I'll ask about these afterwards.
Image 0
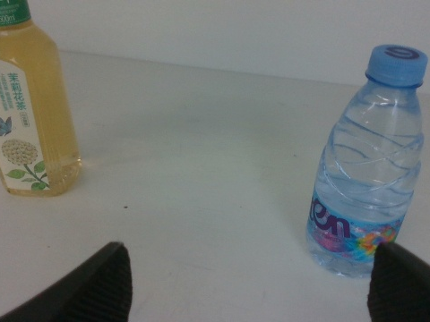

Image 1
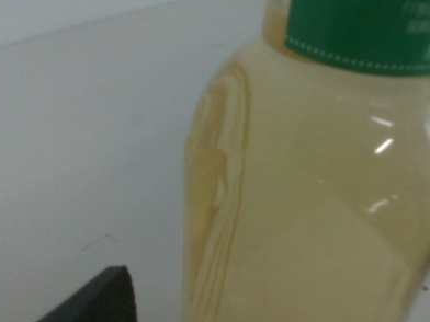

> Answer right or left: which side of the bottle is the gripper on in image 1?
left
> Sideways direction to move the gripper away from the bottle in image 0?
left
